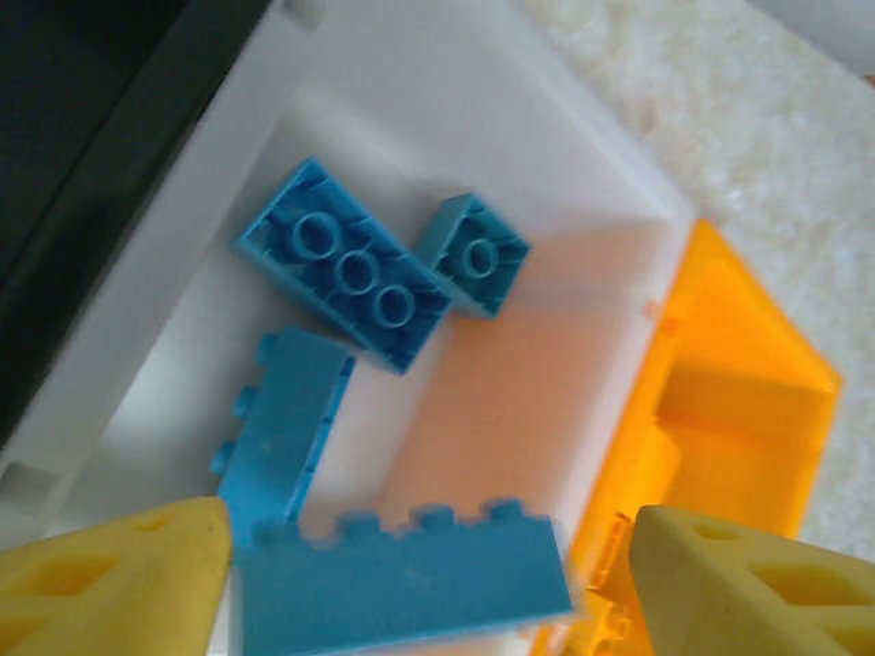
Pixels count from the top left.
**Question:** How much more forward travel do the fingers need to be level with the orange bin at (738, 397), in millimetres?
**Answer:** 117

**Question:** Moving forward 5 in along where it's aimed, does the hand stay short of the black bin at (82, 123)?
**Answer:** No

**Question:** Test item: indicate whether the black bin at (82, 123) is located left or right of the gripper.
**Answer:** left

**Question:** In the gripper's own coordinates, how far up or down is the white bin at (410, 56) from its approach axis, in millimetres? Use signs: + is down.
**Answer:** -75

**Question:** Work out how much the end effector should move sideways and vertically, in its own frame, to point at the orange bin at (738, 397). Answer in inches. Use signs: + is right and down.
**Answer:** +5.0, +1.9

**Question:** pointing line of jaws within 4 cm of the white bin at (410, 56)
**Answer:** No

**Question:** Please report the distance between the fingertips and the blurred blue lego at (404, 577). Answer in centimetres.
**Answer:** 1.1

